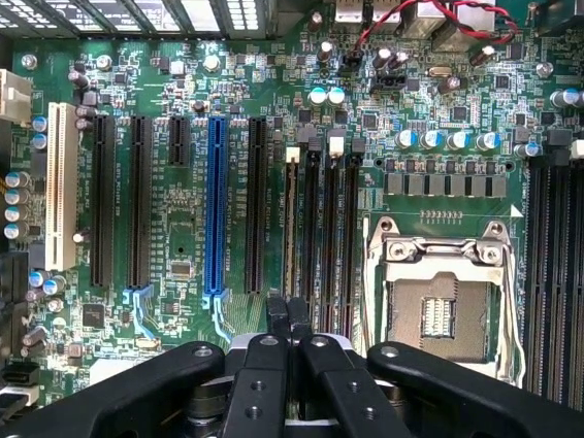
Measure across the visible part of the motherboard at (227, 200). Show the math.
True size ≈ 27.0 cm
Opposite edges: (7, 210), (528, 188)
Size in pixels = √((528 - 7)² + (210 - 188)²) = 521 px
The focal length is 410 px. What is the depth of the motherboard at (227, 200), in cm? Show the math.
Distance from the camera = focal length × true size / size in pixels = 410 × 27.0 / 521 = 21.2 cm
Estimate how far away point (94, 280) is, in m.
0.209
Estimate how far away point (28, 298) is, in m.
0.208
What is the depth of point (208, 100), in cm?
21.4
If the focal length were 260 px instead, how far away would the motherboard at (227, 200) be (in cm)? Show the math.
Distance from the camera = focal length × true size / size in pixels = 260 × 27.0 / 521 = 13.5 cm
